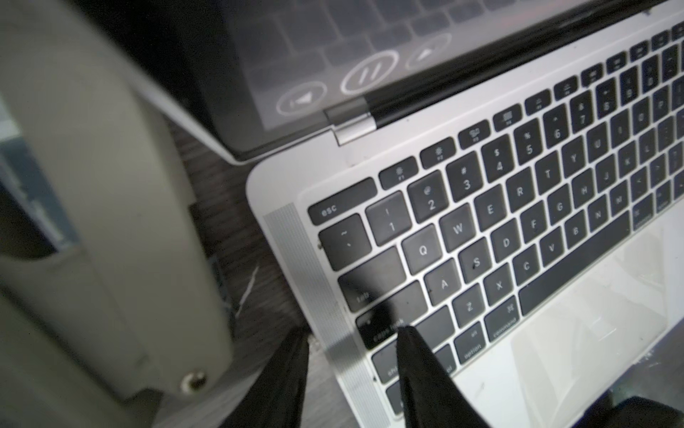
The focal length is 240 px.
- required lateral move for the laptop: right
- Up/down to aim the gripper at the laptop (camera frame): up
- remaining stroke from the gripper tips to the keyboard at (578, 173): 0.06 m
- sideways alignment to the keyboard at (578, 173): 0.12 m right
